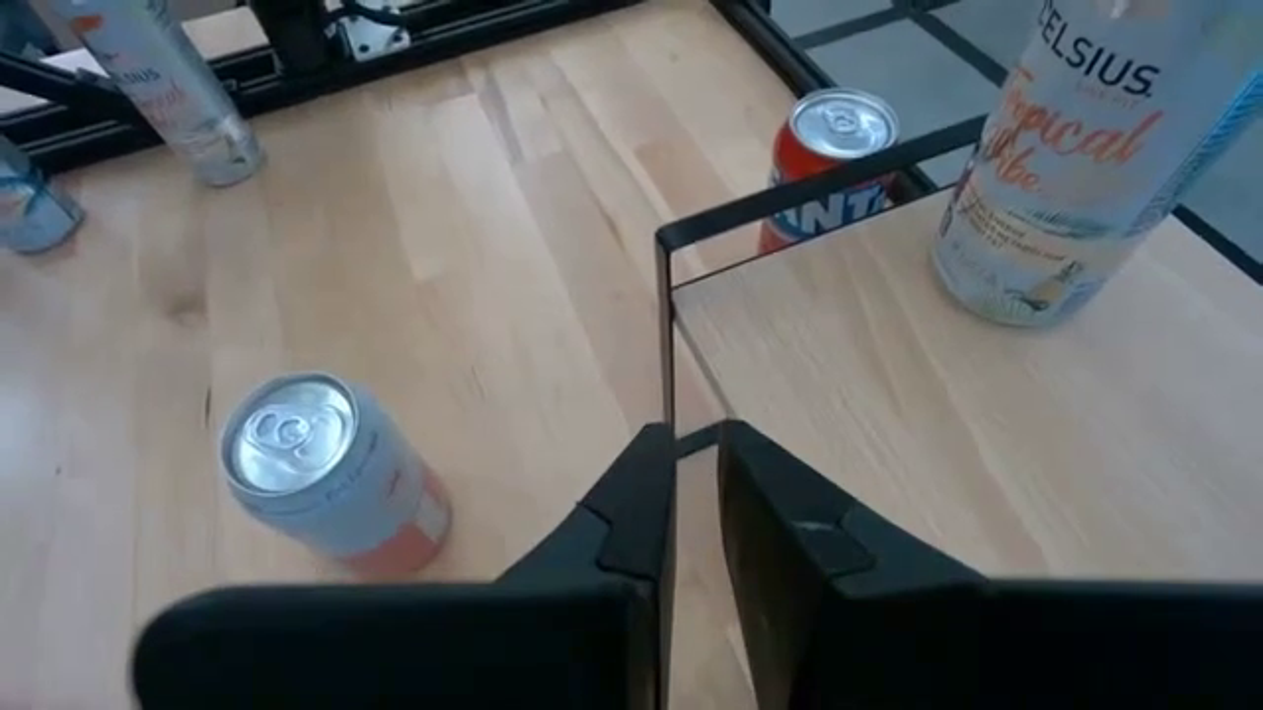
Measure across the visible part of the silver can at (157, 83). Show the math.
Real size ≈ 5.4 cm
Opposite edges: (135, 102), (196, 52)
Size in pixels = √((196 - 135)² + (102 - 52)²) = 79 px
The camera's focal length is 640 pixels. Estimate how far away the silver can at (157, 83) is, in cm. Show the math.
Depth = focal length · real size / size in pixels = 640 · 5.4 / 79 = 43.7 cm
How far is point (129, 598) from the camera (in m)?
0.339
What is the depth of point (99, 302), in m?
0.453
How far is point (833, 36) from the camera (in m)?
1.943
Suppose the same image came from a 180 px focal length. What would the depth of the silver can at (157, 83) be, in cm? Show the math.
Depth = focal length · real size / size in pixels = 180 · 5.4 / 79 = 12.3 cm
